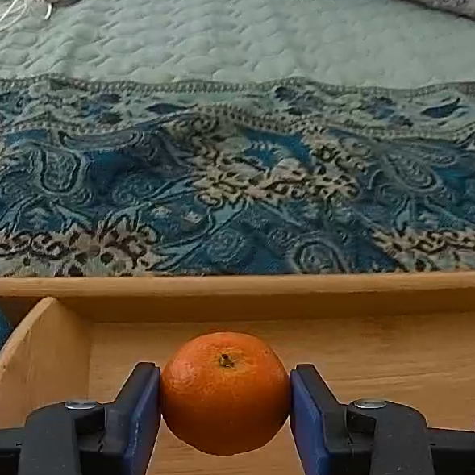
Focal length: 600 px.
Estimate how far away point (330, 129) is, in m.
0.396
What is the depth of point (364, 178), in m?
0.360
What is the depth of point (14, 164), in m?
0.340
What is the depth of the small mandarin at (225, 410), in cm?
15.0
